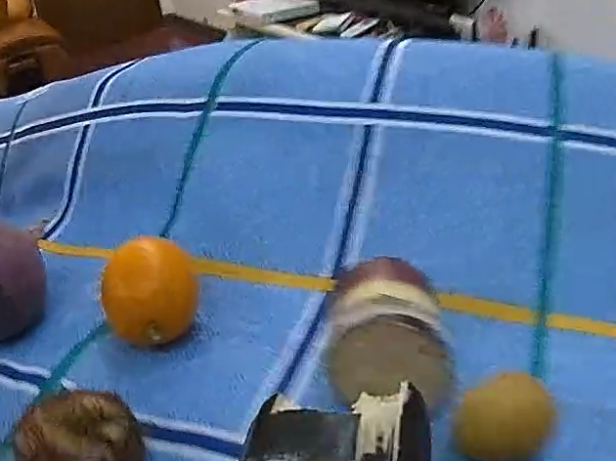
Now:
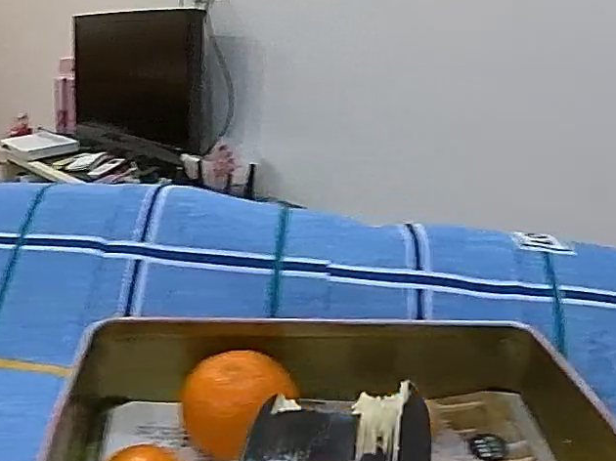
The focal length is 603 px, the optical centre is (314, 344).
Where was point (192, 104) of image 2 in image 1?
out of view
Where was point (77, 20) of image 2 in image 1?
out of view
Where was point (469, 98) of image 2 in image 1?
out of view
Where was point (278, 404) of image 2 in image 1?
moved
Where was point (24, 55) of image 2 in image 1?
out of view
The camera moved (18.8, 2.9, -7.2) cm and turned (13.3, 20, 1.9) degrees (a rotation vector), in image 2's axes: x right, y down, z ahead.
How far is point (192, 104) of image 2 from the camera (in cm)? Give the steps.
Match in image 1: out of view, so can't triangulate
Depth by eye ~ 163.8 cm
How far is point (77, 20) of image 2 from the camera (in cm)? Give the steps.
Match in image 1: out of view, so can't triangulate
Depth by eye ~ 189.7 cm
